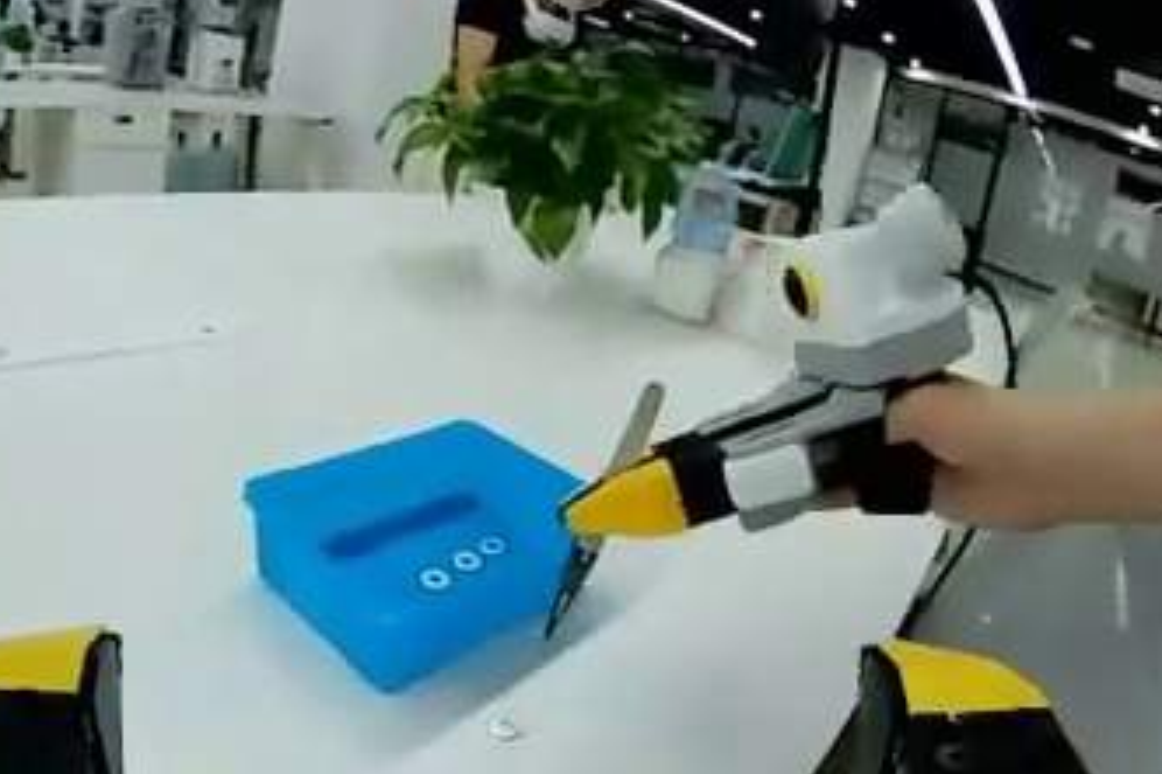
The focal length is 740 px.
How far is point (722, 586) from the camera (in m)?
0.413
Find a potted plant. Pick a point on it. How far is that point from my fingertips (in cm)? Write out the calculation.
Where the fingertips would meet: pixel (520, 633), depth ≈ 11.6 cm
Potted plant: pixel (586, 131), depth ≈ 83.1 cm
Ahead = object depth − fingertip depth = 83.1 − 11.6 = 71.5 cm
Right of the fingertips ≈ 9.5 cm
Down from the fingertips ≈ -23.8 cm
Straight-line distance = √(ahead² + right² + down²) = √(71.5² + 9.5² + (-23.8)²) = 76.0 cm
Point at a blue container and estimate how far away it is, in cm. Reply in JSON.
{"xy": [414, 544], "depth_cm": 40.2}
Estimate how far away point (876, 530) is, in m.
0.501
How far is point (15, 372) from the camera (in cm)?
48.2
